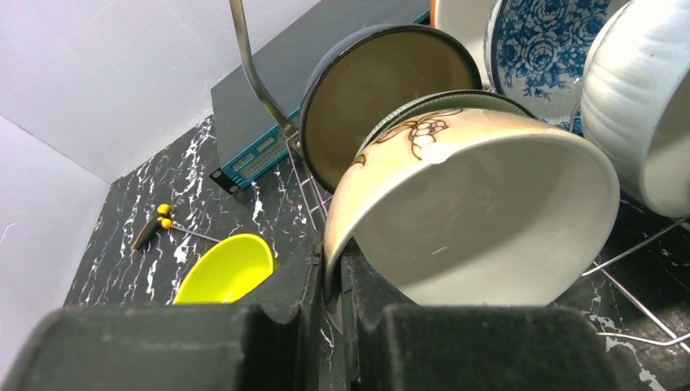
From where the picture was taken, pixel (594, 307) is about 197 mm away.
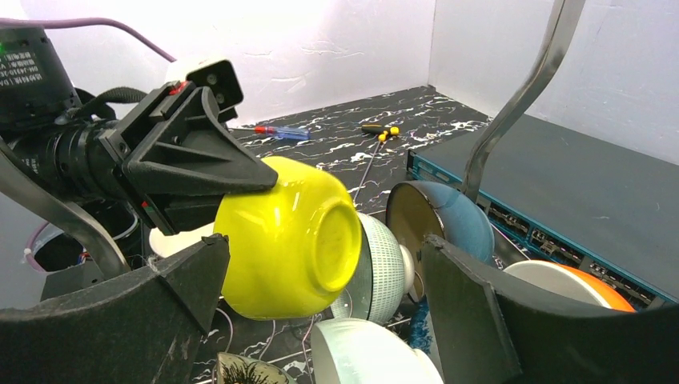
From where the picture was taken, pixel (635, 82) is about 549 mm away.
